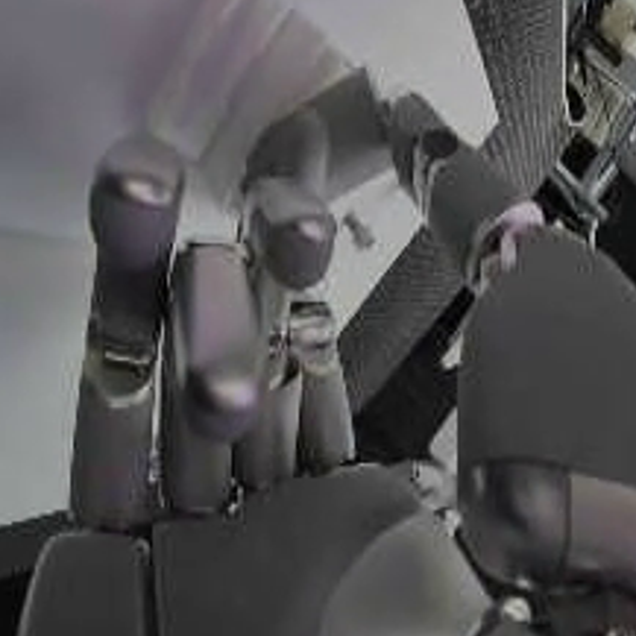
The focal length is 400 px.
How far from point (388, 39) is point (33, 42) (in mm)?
144

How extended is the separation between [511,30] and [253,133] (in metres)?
0.212

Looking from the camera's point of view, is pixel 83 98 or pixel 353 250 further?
pixel 353 250

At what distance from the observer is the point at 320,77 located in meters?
0.131

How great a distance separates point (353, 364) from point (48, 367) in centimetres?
39.5

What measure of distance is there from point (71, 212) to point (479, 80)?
0.252m

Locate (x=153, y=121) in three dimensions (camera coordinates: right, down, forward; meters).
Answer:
(-0.055, -0.050, 0.118)

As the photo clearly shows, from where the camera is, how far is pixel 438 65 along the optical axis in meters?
0.195

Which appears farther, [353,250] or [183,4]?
[353,250]

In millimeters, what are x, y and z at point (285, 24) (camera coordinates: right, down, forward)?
(-12, -76, 113)

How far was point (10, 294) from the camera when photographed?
125 mm

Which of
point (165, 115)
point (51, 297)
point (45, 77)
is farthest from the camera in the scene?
point (51, 297)

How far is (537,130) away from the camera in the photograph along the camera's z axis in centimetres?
39.8

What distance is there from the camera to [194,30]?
105 mm

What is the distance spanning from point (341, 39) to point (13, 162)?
127 mm

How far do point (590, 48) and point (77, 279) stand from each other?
140.5 cm

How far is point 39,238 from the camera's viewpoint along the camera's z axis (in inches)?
4.79

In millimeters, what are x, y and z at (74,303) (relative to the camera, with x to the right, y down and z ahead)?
(-103, -2, 151)

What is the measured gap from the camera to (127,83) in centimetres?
10.6

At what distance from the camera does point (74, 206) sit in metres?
0.124

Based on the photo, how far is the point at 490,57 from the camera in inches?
9.04

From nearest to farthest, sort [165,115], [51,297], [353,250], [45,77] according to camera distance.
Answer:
[45,77]
[165,115]
[51,297]
[353,250]

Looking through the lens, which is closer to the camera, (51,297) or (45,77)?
(45,77)
